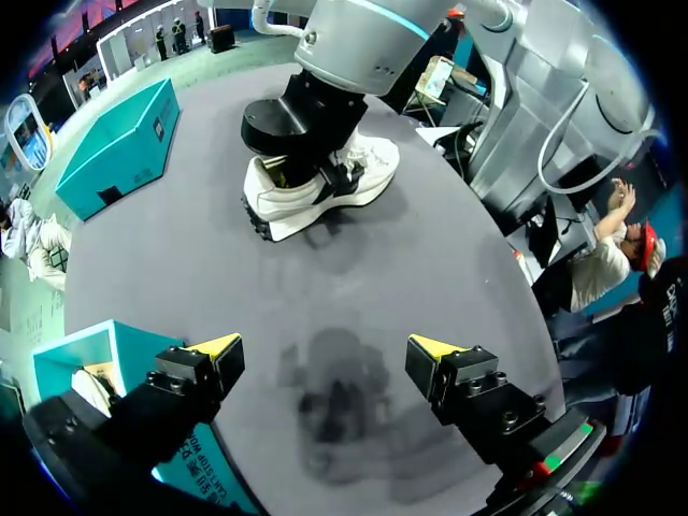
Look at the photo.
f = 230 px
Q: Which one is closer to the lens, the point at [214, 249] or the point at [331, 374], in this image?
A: The point at [331, 374].
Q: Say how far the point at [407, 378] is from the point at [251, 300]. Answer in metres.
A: 0.237 m.
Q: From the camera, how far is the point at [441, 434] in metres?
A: 0.226 m.
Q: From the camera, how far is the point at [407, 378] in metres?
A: 0.263 m.
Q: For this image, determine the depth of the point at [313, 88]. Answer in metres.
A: 0.164 m.
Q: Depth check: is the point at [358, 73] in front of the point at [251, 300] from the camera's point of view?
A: Yes.
